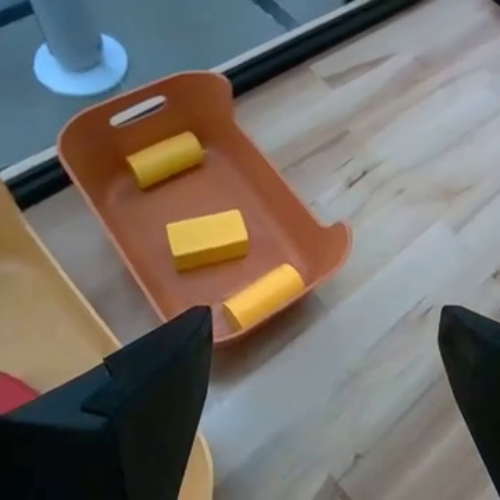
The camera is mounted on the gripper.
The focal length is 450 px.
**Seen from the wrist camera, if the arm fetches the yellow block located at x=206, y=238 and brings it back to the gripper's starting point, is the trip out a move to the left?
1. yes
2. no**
1

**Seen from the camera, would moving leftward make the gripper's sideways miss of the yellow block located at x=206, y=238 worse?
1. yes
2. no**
2

